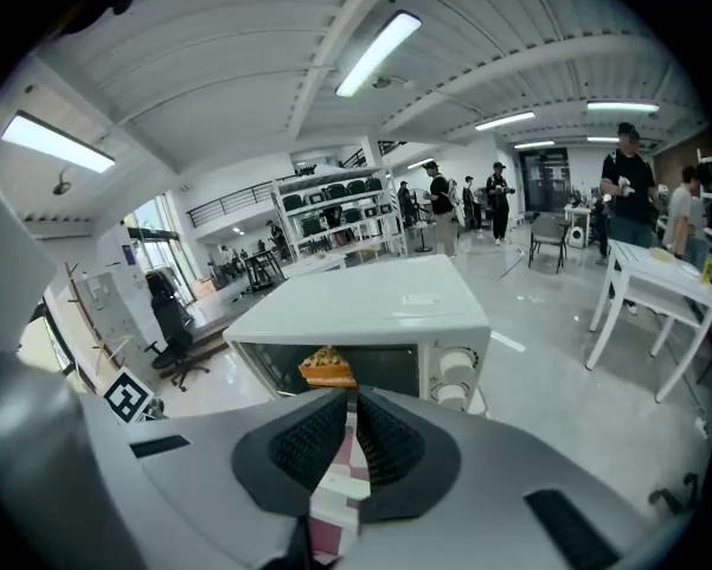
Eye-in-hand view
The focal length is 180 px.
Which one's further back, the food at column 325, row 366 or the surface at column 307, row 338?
The food at column 325, row 366.
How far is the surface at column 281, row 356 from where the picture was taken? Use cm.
39.4 cm.
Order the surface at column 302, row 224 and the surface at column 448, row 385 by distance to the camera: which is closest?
The surface at column 448, row 385.
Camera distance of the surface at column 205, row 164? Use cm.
197.2 cm.
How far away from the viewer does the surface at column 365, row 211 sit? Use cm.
297.7 cm.
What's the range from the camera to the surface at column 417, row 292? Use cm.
25.0 cm.
